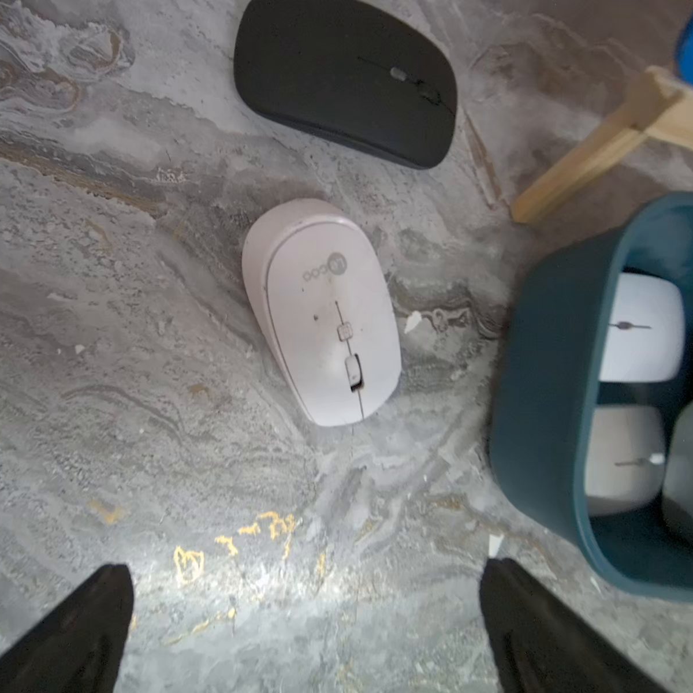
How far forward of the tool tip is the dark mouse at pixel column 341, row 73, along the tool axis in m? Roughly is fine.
0.14

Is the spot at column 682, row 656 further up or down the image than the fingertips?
down

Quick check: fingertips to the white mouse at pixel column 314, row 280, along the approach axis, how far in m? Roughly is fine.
0.09

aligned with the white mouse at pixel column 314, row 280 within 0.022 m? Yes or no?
no

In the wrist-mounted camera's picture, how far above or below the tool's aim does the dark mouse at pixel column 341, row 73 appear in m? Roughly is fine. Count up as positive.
0.11

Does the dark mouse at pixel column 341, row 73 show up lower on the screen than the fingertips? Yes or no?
no

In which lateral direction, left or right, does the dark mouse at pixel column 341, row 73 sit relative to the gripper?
right

